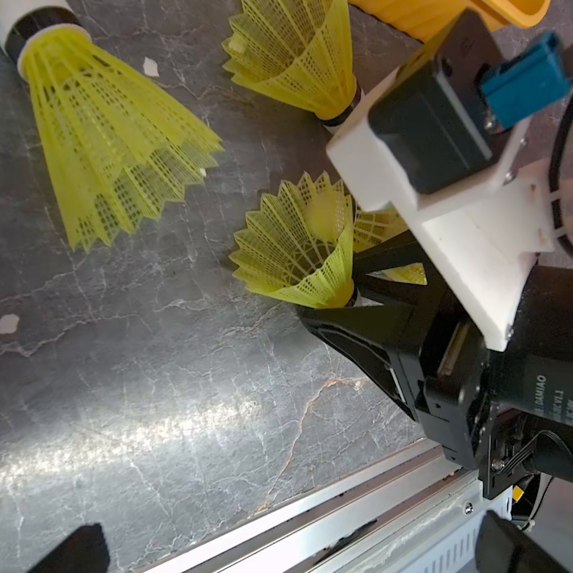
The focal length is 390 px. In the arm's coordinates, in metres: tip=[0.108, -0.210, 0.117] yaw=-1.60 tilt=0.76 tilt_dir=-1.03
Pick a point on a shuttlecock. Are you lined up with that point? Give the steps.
Shuttlecock: pixel (292, 257)
Where the gripper would land, going straight down: (148, 421)
Error right in the image ≈ 0.075 m
Error up in the image ≈ 0.072 m
Image right, in the arm's axes = (cos(yaw), sin(yaw)) = (cos(-1.60), sin(-1.60)) = (-0.029, -1.000)
Image up, in the arm's axes = (-sin(yaw), cos(yaw)) = (1.000, -0.029)
Move = error right * image right + error up * image up = 0.075 * (-0.029, -1.000) + 0.072 * (1.000, -0.029) = (0.070, -0.077) m
New position = tip + move = (0.108, -0.210) + (0.070, -0.077) = (0.178, -0.287) m
Distance to move = sqrt(0.070^2 + (-0.077)^2) = 0.104 m
Lined up (within 0.02 m)? 0.104 >= 0.02, so no
